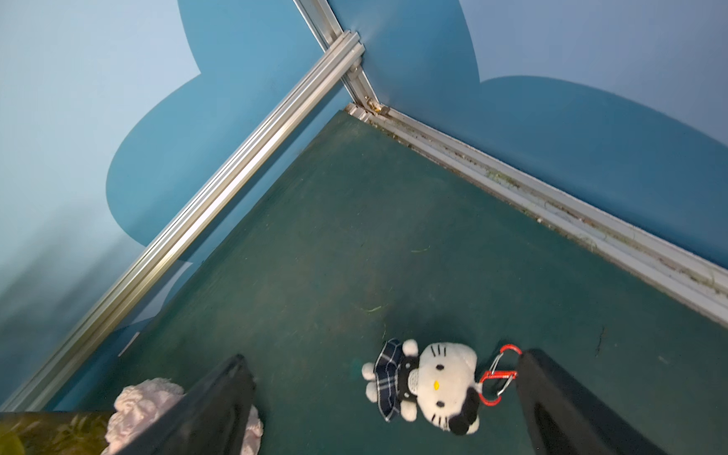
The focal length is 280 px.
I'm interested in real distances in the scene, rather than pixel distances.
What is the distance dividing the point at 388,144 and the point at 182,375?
0.432m

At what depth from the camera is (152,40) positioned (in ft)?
1.051

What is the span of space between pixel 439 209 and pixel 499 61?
0.161 m

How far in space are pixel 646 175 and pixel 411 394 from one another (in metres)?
0.262

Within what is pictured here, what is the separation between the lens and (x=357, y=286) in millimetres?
353

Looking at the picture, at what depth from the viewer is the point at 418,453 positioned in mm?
262

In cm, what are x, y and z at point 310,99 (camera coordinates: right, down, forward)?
(-7.9, -18.0, 41.5)

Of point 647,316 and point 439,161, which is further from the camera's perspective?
point 439,161

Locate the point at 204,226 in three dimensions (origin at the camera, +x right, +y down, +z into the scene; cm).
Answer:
(-23.9, -0.3, 43.6)

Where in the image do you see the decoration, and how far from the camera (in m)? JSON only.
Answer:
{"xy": [435, 384], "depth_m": 0.241}

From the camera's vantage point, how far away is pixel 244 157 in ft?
1.387

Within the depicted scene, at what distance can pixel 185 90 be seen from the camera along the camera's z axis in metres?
0.363

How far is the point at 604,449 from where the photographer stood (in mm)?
53

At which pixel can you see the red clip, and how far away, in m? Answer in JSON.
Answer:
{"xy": [498, 373], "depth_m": 0.253}

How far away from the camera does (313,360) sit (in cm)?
34.1

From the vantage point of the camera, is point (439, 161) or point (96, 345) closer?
point (439, 161)

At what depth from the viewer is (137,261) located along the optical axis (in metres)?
0.428

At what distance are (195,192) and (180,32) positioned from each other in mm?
202
